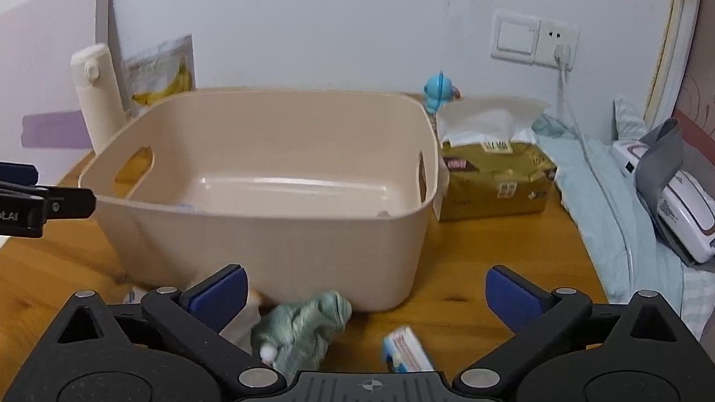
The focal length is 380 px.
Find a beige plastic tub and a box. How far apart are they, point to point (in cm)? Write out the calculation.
Beige plastic tub: at (314, 189), depth ~ 43.6 cm
Box: at (496, 178), depth ~ 37.5 cm
Difference across the image ~ 19.6 cm
Depth difference = 43.6 - 37.5 = 6.1 cm
Total distance = sqrt(difference across the image**2 + depth difference**2) = sqrt(19.6**2 + 6.1**2) = 20.5 cm
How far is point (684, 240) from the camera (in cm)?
39.8
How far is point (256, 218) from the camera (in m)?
0.221
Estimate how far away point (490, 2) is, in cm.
59.7
